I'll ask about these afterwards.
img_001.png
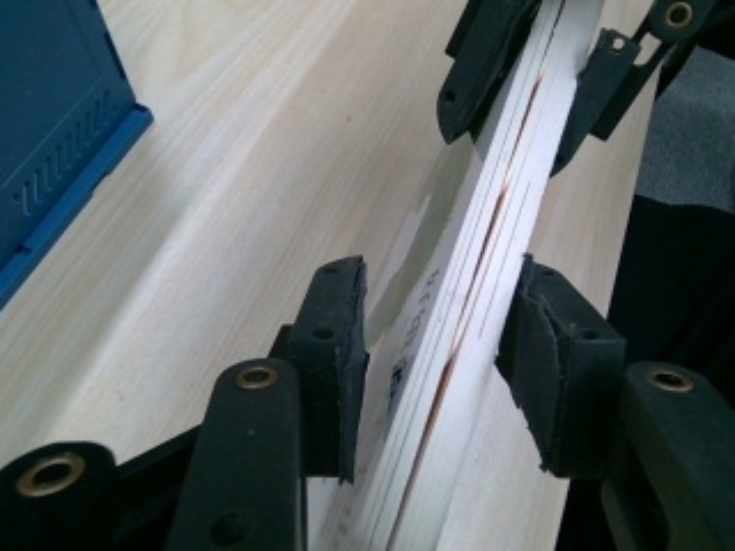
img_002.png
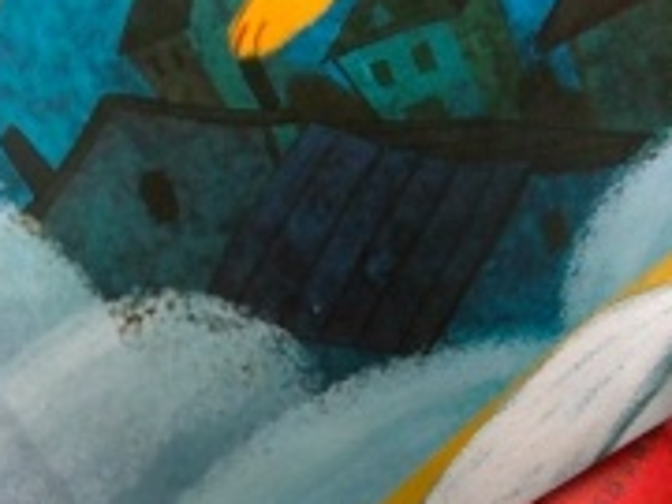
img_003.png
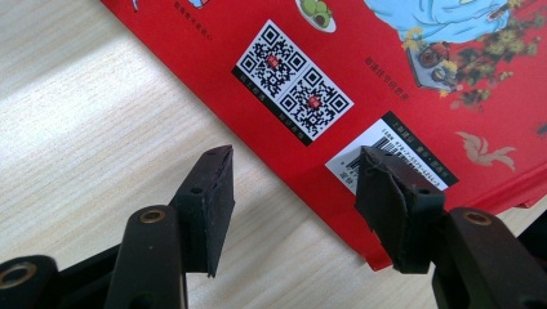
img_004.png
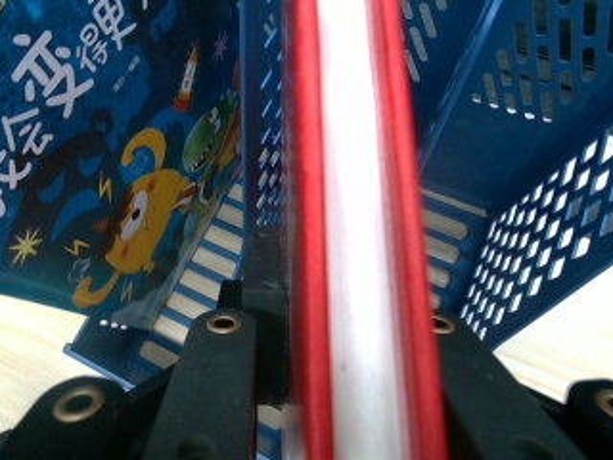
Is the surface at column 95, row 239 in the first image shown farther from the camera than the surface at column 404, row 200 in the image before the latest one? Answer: Yes
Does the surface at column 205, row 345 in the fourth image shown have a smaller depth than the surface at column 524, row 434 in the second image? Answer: Yes
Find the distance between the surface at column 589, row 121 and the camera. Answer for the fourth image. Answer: 256 millimetres
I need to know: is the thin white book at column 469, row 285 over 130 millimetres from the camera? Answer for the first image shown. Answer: No
